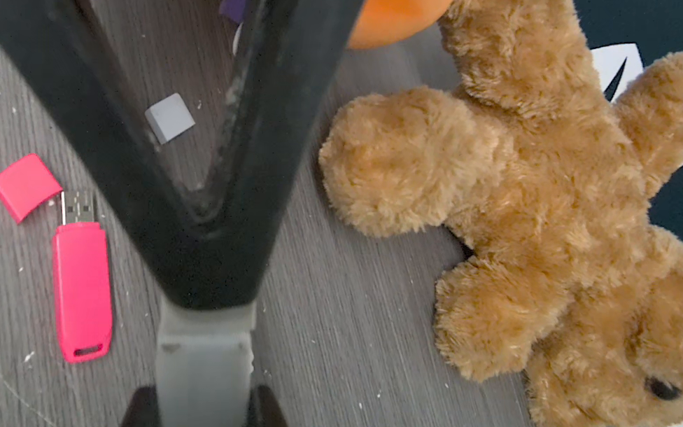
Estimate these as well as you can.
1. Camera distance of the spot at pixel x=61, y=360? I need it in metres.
approximately 0.151 metres
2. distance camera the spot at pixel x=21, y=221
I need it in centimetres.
approximately 14.1 centimetres
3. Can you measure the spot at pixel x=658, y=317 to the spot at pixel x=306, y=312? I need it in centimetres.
approximately 19.5 centimetres
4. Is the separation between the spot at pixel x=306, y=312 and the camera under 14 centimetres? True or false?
false
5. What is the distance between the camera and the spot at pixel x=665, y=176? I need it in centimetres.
approximately 33.0 centimetres
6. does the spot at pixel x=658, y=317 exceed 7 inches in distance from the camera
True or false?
true
